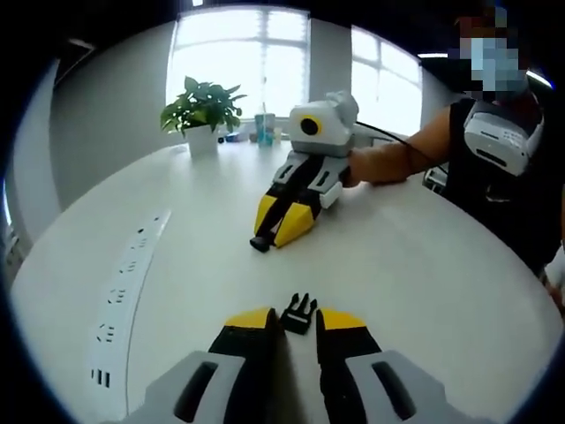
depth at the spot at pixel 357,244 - 0.20 metres.
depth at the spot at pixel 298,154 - 0.25 metres.
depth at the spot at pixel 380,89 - 2.10 metres.
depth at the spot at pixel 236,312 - 0.12 metres.
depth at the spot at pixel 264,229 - 0.20 metres.
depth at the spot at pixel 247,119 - 1.94 metres.
